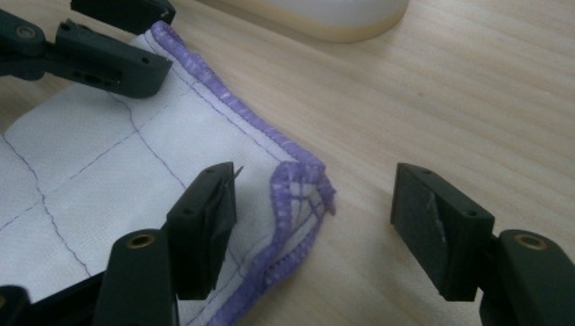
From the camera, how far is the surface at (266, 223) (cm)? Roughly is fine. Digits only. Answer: 9
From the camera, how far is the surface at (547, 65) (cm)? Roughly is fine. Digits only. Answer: 13
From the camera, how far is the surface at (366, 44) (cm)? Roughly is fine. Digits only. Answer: 14
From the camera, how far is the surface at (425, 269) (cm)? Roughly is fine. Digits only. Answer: 8
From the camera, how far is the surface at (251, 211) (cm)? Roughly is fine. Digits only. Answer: 10
